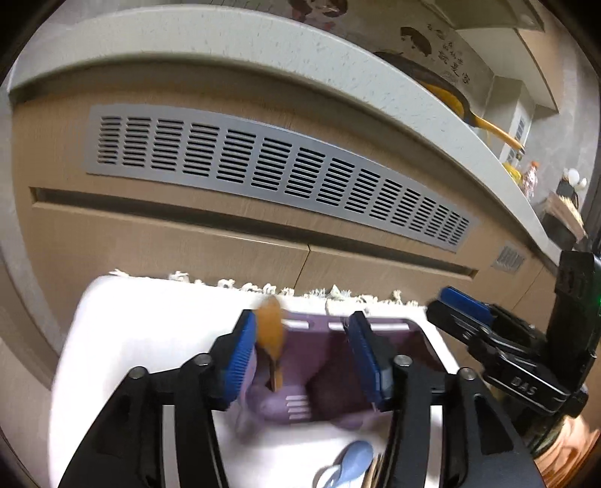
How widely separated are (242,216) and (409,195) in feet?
0.71

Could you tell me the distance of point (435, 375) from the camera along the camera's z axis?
0.07m

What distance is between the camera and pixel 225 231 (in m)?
0.27

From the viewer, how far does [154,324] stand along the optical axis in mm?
221

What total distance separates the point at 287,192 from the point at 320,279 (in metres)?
0.14

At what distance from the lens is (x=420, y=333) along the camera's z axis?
0.702 feet

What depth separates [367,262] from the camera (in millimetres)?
338

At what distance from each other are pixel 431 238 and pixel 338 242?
162mm

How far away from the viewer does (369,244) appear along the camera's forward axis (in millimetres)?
328

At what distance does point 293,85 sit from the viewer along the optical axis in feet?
0.59

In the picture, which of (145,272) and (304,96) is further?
(145,272)

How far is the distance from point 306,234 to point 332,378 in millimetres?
178

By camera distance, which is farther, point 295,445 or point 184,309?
point 184,309

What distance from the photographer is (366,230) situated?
0.979ft

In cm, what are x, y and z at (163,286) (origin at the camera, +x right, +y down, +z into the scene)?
(-18.3, 4.3, 26.6)

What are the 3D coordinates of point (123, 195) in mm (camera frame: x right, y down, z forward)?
(-201, -65, 199)

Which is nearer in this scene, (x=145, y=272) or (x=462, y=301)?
(x=462, y=301)
